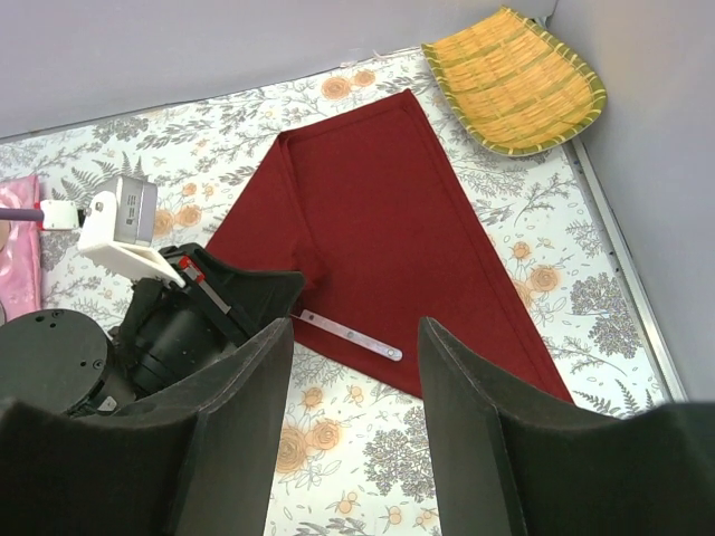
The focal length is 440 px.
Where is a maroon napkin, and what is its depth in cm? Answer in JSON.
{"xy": [379, 202], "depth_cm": 51.7}
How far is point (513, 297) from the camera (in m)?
0.462
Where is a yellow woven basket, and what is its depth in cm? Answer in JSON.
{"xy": [514, 78], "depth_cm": 54.8}
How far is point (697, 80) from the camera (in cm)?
37.0
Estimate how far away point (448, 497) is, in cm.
10.0
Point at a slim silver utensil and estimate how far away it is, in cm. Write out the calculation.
Position in the image: (355, 337)
Edges: (301, 313), (401, 357)
Size in pixels = √((401 − 301)² + (357 − 313)²) = 109 px
True size ≈ 11.7 cm
Distance = focal length × true size ÷ size in pixels = 440 × 11.7 ÷ 109 = 47.2 cm
